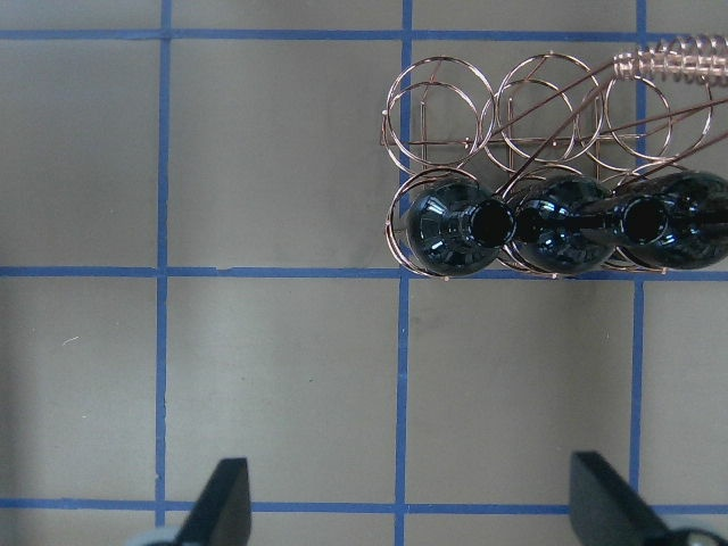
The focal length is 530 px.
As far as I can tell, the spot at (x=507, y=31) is 52.7 centimetres from the camera.
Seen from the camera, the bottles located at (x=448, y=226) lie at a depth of 34.5 centimetres.
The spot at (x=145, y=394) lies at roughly 53.4 centimetres from the camera.
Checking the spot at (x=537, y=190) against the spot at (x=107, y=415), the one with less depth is the spot at (x=537, y=190).
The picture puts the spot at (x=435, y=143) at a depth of 52.5 centimetres.
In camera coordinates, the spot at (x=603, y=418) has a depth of 53.5 centimetres.
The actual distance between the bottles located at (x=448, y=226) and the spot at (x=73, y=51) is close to 43.8 centimetres.
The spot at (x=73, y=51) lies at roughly 52.6 centimetres from the camera.
